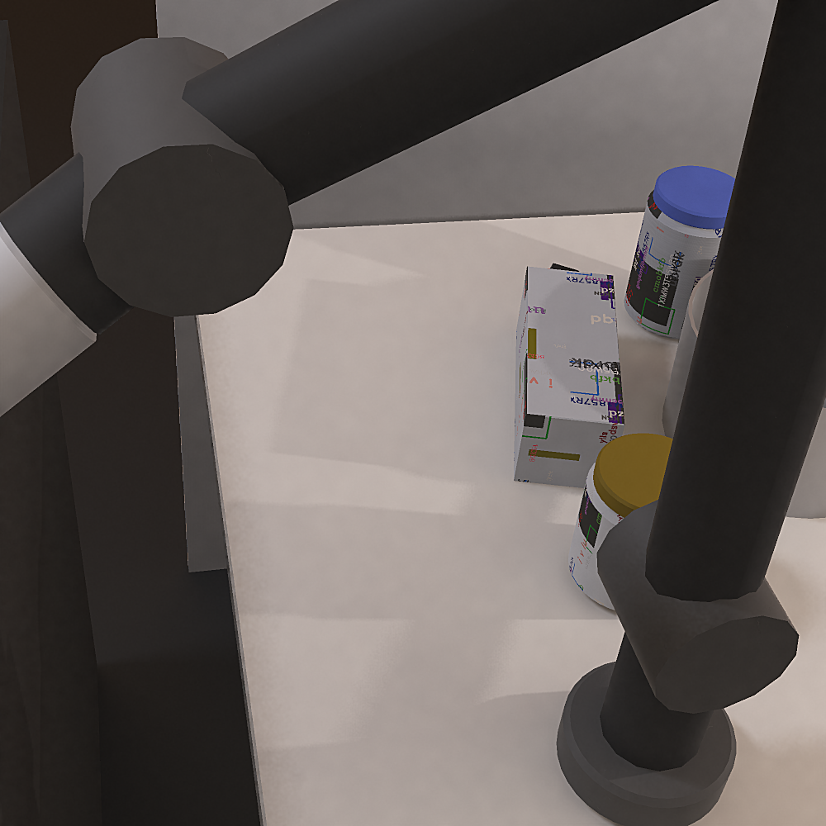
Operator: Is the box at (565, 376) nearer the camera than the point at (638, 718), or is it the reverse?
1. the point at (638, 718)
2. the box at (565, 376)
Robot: 1.
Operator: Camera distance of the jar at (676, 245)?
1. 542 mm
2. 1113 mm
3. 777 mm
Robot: 2.
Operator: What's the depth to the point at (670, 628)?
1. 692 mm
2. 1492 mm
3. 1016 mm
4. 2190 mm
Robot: 1.
